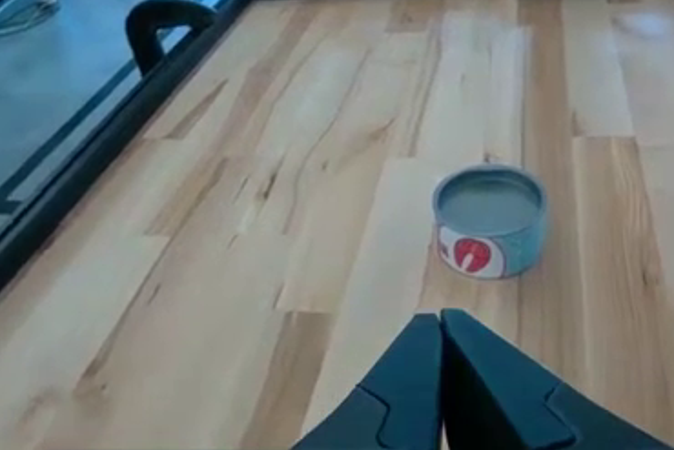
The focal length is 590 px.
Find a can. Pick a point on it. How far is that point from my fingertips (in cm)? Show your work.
Where the fingertips would meet: at (436, 337), depth ≈ 11.0 cm
Can: at (490, 197), depth ≈ 34.9 cm
Ahead = object depth - fingertip depth = 34.9 - 11.0 = 23.9 cm
Right of the fingertips ≈ 5.5 cm
Down from the fingertips ≈ -4.0 cm
Distance = √(ahead² + right² + down²) = √(23.9² + 5.5² + (-4.0)²) = 24.8 cm
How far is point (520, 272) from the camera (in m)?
0.336
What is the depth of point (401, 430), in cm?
6.3
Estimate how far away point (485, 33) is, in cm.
56.6
